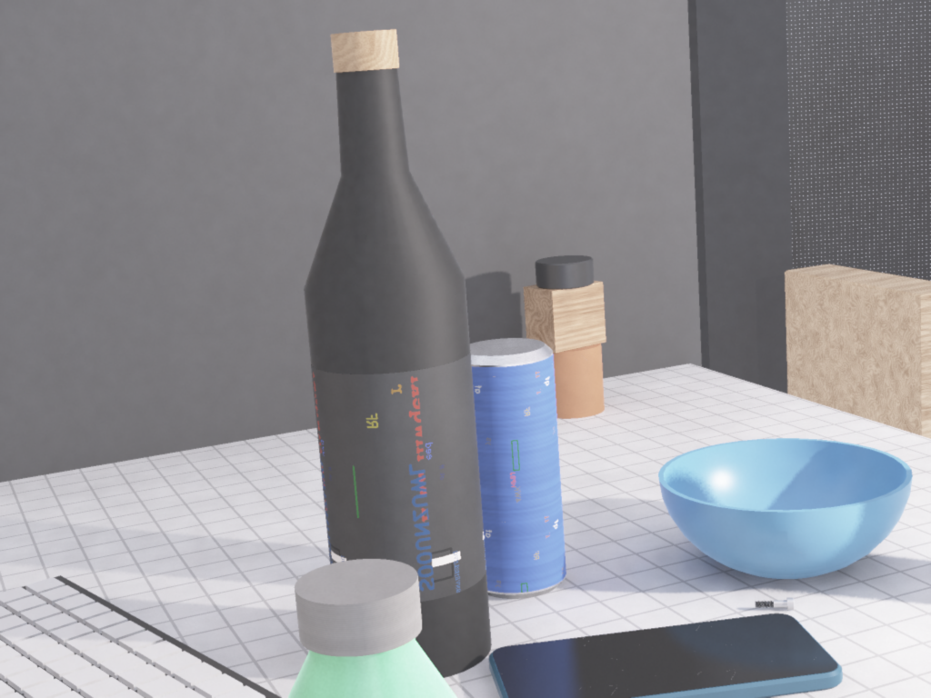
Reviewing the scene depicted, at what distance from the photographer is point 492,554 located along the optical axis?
75.1 centimetres

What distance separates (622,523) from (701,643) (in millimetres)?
204

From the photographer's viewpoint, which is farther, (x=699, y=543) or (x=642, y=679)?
(x=699, y=543)

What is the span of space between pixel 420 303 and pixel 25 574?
1.197ft

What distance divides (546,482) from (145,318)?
450 mm

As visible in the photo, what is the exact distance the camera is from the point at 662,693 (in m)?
0.616

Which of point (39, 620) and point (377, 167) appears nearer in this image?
point (377, 167)

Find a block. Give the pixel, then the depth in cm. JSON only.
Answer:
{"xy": [565, 316], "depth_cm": 110.5}

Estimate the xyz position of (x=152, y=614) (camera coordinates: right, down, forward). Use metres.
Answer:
(-0.172, 0.146, 0.772)

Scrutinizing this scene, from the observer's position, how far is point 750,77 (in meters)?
3.311

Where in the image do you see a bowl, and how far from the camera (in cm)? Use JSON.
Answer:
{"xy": [785, 487], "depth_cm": 83.3}

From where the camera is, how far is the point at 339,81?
2.089ft

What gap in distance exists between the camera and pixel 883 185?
343.4 centimetres

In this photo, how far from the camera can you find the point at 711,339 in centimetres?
338.4

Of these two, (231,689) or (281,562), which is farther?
(281,562)

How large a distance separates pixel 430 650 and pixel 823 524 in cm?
21.0

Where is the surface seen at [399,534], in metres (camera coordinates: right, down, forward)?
(-0.030, 0.086, 0.648)

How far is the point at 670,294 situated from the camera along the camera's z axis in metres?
1.259

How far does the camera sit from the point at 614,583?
0.769 metres
